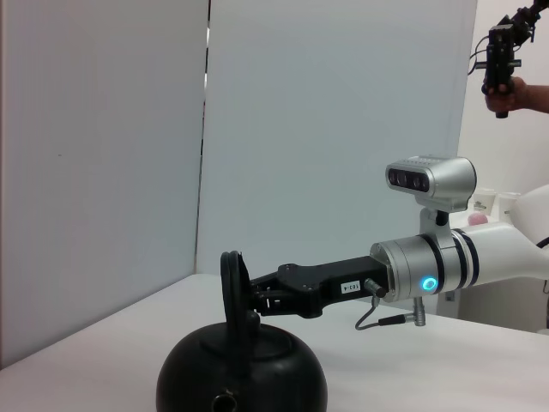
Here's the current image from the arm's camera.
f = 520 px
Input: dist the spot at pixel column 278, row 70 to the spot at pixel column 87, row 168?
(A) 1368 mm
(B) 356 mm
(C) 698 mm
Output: B
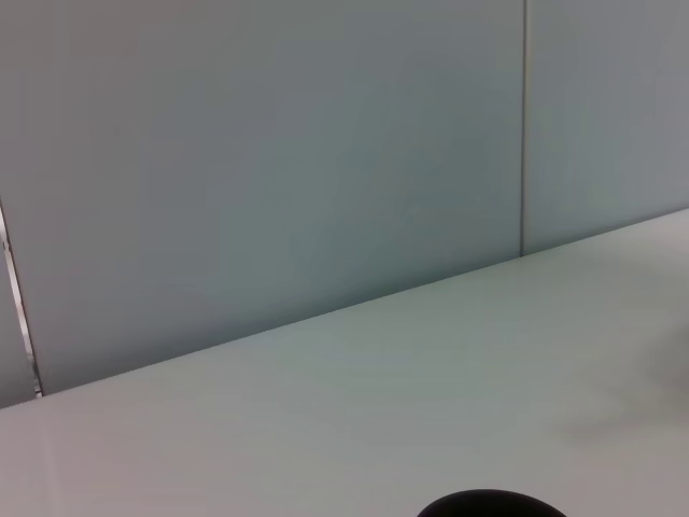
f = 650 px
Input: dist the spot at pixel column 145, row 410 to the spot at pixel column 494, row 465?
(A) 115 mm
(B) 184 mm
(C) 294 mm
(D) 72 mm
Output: B
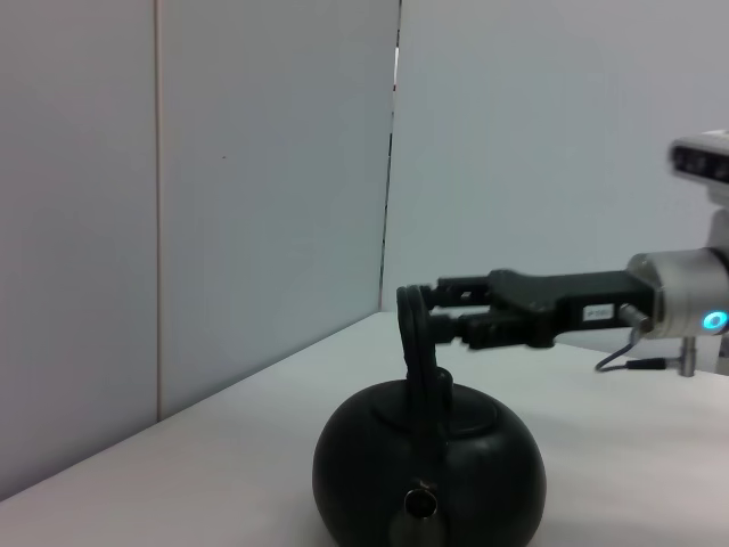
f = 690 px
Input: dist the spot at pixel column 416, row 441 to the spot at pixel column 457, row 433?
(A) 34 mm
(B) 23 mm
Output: B
